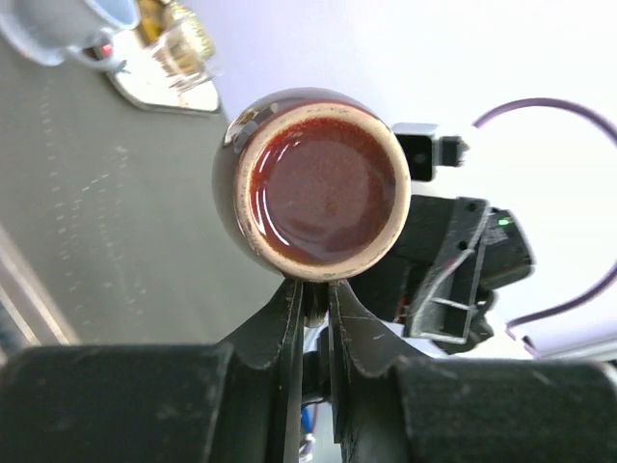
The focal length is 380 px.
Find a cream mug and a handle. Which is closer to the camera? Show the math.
Cream mug: pixel (311, 182), depth ≈ 8.6 cm
Handle: pixel (110, 63), depth ≈ 43.4 cm
Depths: 8.6 < 43.4
Answer: cream mug
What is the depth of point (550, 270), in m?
0.704
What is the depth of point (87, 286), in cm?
32.1
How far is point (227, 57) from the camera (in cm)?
76.3
